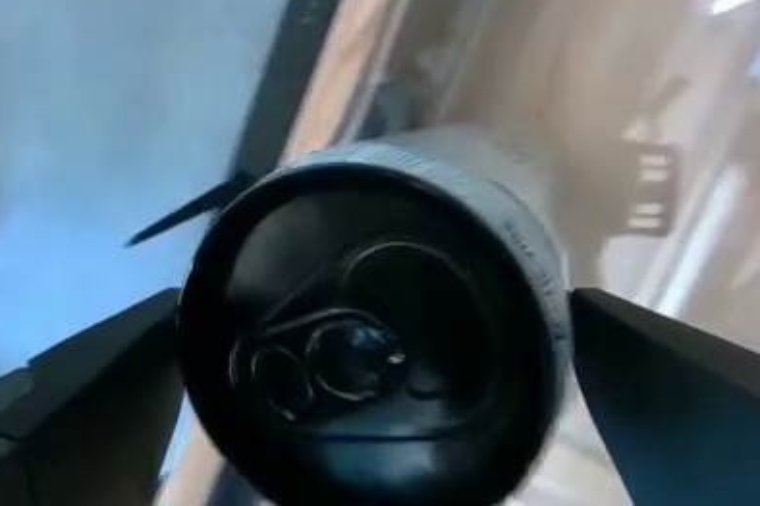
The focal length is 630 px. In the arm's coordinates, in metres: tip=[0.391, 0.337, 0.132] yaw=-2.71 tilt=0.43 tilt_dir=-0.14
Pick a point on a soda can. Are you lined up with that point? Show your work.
Soda can: pixel (367, 364)
Going straight down, the gripper lands at: (390, 319)
Error right in the image: about 0.004 m
Error up in the image: about 0.001 m
Image right, in the arm's axes = (cos(yaw), sin(yaw)) = (cos(-2.71), sin(-2.71)) = (-0.908, -0.418)
Image up, in the arm's axes = (-sin(yaw), cos(yaw)) = (0.418, -0.908)
Move = error right * image right + error up * image up = 0.004 * (-0.908, -0.418) + 0.001 * (0.418, -0.908) = (-0.003, -0.003) m
New position = tip + move = (0.391, 0.337) + (-0.003, -0.003) = (0.388, 0.334) m
Length of the move = sqrt((-0.003)^2 + (-0.003)^2) = 0.004 m
Lined up (within 0.02 m)? 0.004 < 0.02, so yes
